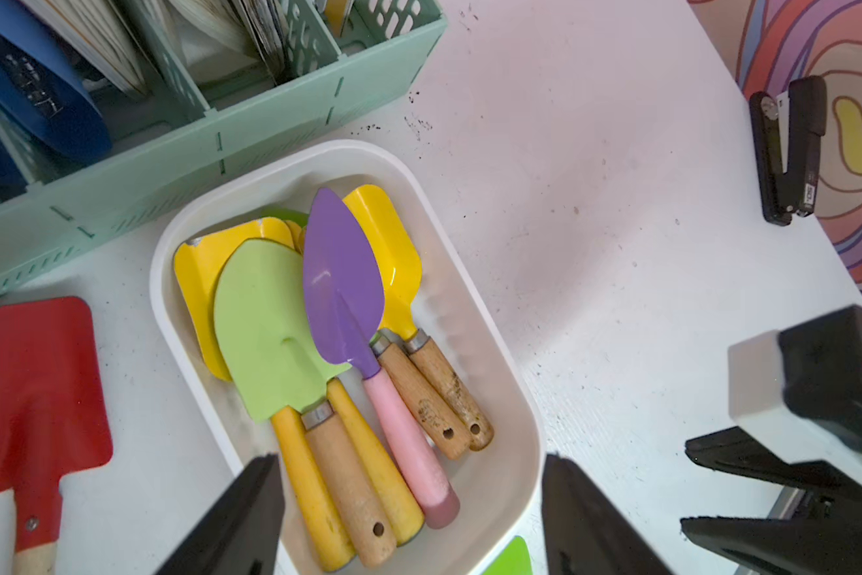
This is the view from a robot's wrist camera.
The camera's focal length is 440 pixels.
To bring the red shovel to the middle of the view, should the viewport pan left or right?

left

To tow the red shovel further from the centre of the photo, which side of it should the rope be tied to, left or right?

left

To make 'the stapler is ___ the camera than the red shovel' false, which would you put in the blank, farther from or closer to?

closer to

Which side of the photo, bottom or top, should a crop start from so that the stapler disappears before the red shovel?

top

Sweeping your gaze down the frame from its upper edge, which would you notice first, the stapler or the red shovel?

the stapler

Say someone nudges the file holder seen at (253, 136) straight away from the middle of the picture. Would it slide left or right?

left

